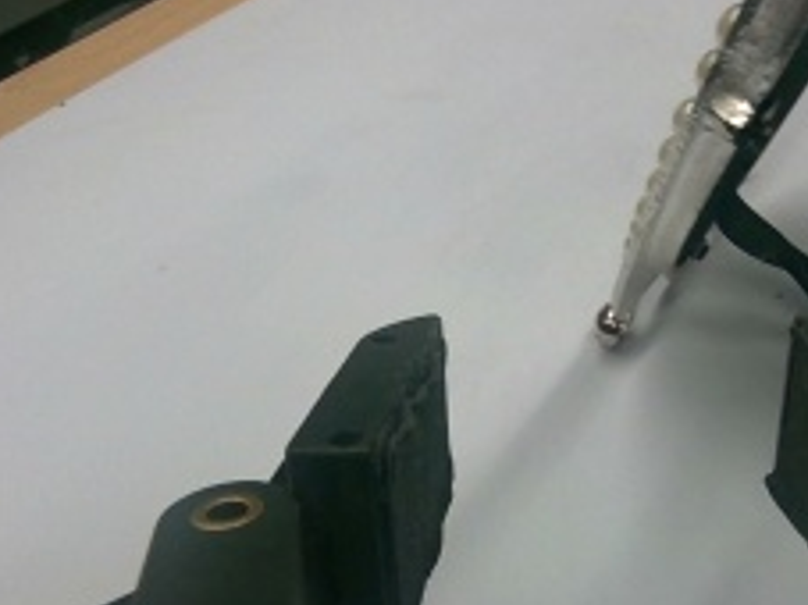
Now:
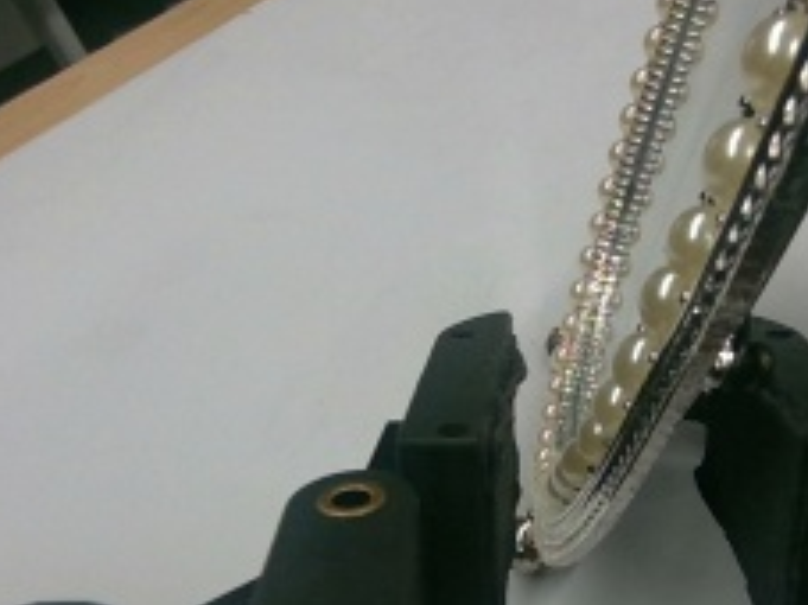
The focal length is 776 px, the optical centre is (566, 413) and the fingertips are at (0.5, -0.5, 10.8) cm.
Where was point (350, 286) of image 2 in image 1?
[504, 155]
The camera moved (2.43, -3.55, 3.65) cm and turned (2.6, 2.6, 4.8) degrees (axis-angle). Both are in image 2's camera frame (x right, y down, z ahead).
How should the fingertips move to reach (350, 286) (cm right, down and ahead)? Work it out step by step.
Same point in image 1: (504, 155)
Lens distortion: small
Corrected for the turn = (504, 155) rotated by (-2.6, -2.6, -4.8) degrees = (450, 200)
Parallax in x = 450 - 350 = 100 px
Pixels from centre = 450 - 566 = -116 px
Depth = (focal length * move right - pixels from centre * move ahead) / parallax = (776 * 2.43 - (-116) * 3.65) / 100 = (1885.68 - (-423.4)) / 100 = 2309.08 / 100 = 23.1 cm
Right of the camera = (x - centre x) * depth / focal length = (350 - 566) * 23.1 / 776 = -6.4 cm
Down from the camera = (y - centre y) * depth / focal length = (286 - 413) * 23.1 / 776 = -3.8 cm
Offset = (right, down, depth) - fingertips = (-6.4, -3.8, 23.1) - (0.5, -0.5, 10.8) = (-6.9, -3.3, 12.3) cm
Between the fingers? no
